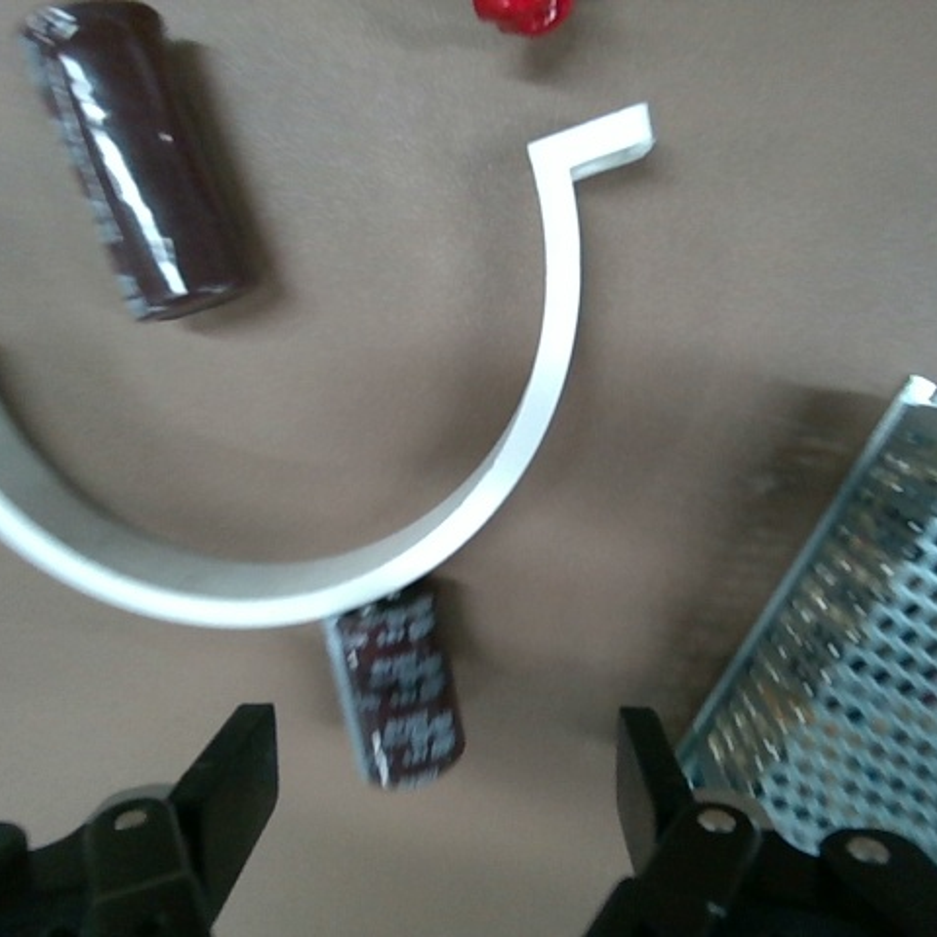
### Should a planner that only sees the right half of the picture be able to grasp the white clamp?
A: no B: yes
A

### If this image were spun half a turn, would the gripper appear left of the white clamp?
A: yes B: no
A

